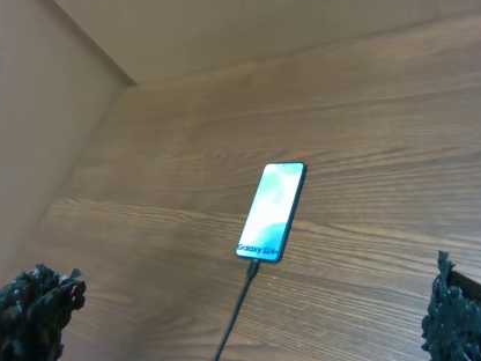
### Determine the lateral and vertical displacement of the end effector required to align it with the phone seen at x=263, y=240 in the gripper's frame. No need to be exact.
11 mm right / 265 mm down.

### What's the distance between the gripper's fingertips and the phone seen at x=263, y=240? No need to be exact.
448 mm.

